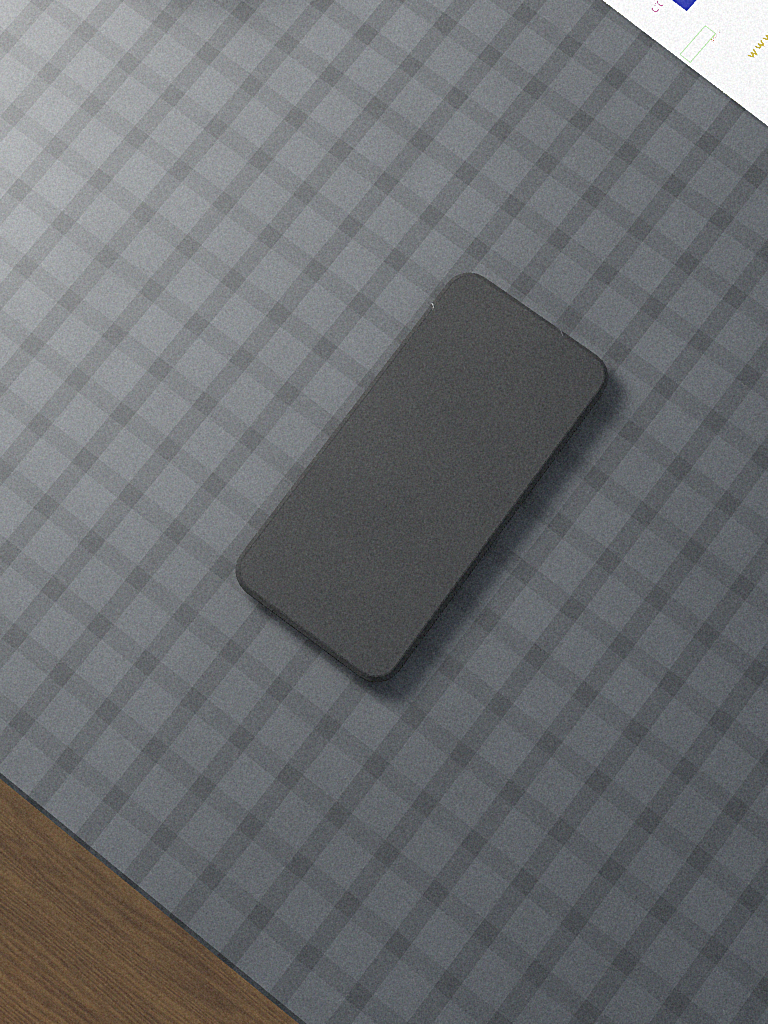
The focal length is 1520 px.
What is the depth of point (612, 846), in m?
0.53
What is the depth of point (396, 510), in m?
0.55
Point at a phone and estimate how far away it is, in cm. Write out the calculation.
Location: (421, 476)
Edges: (303, 634), (539, 316)
Size in the image = sqrt((539 - 303)**2 + (634 - 316)**2) = 396 px
Physical size ~ 14.5 cm
Depth = focal length * physical size / size in the image = 1520 * 14.5 / 396 = 55.7 cm
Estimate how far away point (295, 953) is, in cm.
52.6
